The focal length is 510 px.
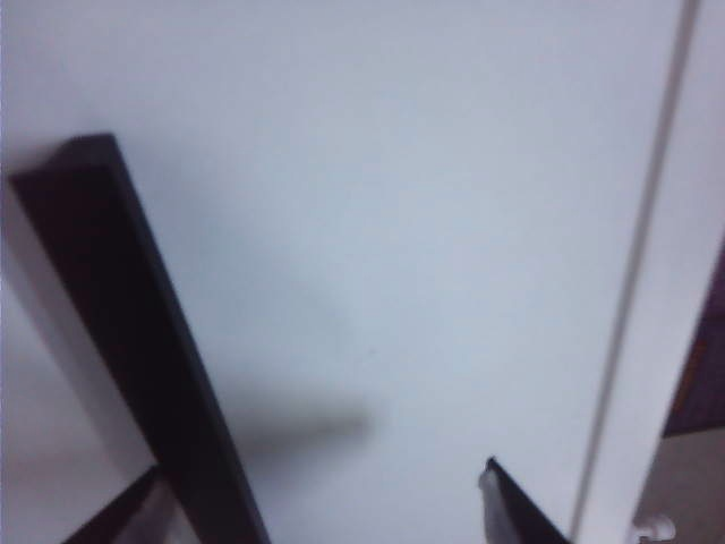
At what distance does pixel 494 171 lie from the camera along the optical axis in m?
0.10

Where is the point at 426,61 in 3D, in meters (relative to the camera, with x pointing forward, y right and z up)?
(0.088, 0.009, 0.036)

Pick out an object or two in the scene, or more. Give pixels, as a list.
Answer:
- handle (136, 339)

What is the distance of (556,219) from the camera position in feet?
0.36

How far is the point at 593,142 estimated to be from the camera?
10.1 cm

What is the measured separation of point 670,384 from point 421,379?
0.241ft

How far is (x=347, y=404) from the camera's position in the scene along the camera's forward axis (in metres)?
0.12

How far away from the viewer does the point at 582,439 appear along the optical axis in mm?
152

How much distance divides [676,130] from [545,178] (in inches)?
1.06

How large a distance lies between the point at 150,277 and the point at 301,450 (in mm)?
67

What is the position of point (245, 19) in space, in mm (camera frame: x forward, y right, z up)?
(81, -20, 40)

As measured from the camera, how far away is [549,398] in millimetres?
139

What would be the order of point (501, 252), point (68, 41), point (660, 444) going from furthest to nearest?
point (660, 444) → point (501, 252) → point (68, 41)

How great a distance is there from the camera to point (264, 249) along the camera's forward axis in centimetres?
9.8

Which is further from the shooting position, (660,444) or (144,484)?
(660,444)

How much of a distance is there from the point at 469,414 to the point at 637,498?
8.4 centimetres

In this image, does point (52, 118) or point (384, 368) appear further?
point (384, 368)

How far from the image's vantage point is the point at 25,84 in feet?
0.25
